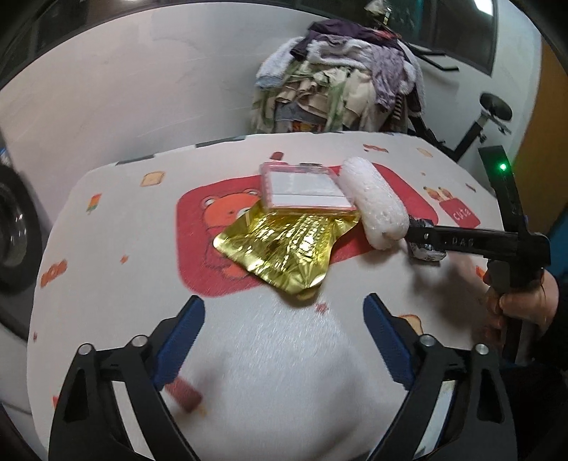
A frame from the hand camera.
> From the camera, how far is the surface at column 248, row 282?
0.199 meters
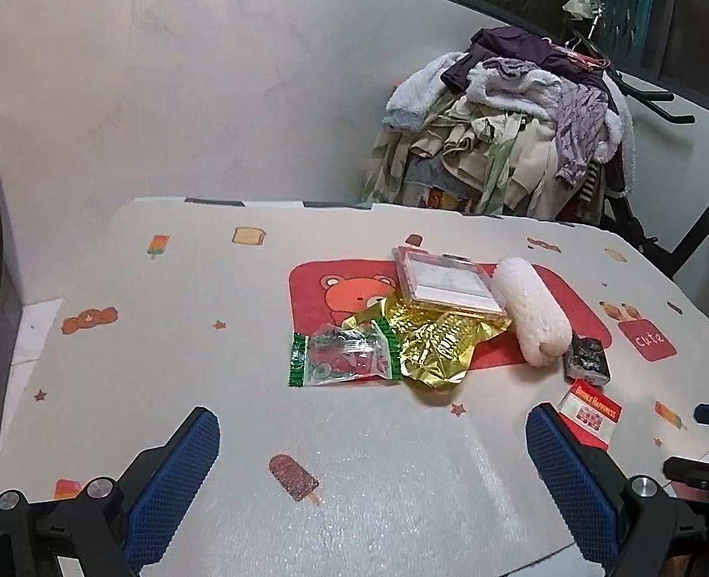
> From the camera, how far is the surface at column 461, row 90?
0.927 meters
